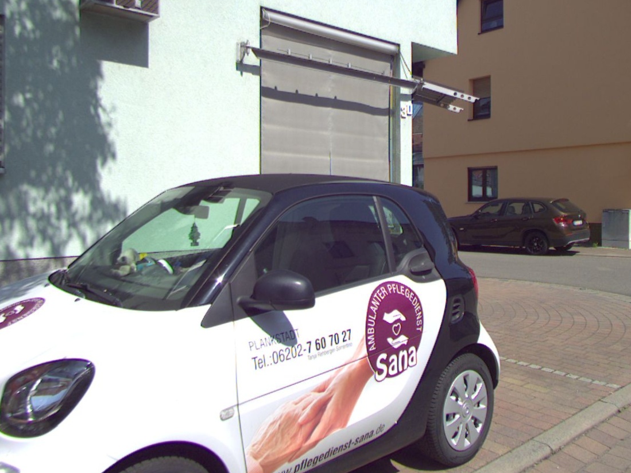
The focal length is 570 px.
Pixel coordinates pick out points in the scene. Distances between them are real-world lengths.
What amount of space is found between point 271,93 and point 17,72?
282 centimetres

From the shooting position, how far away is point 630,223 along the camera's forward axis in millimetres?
16298

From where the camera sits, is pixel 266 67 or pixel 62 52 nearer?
pixel 62 52

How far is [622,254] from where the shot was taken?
48.6 ft

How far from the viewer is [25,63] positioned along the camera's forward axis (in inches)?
190

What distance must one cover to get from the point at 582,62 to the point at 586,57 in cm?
16

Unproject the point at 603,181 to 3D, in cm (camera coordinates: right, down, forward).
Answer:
(862, -159, 1716)

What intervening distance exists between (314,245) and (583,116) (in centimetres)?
1648

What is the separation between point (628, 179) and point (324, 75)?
510 inches

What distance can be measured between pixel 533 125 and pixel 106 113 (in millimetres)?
16437

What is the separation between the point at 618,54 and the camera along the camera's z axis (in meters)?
16.5

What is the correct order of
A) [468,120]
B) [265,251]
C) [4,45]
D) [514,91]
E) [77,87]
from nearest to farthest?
[265,251], [4,45], [77,87], [514,91], [468,120]

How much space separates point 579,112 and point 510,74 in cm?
282

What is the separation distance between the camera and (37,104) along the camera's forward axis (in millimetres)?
4913

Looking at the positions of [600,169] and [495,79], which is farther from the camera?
[495,79]

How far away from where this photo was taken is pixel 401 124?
8.11 m

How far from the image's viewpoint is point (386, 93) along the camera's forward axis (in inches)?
316

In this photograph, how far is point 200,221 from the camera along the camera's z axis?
9.47 ft

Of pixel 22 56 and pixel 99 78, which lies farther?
pixel 99 78

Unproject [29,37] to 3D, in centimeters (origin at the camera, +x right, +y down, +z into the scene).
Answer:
(-250, -168, 483)

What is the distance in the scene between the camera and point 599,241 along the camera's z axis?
16.9 m

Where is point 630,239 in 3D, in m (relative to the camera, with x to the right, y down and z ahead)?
(8.90, 0.05, 16.34)

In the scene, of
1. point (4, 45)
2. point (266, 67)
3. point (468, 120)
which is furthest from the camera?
point (468, 120)
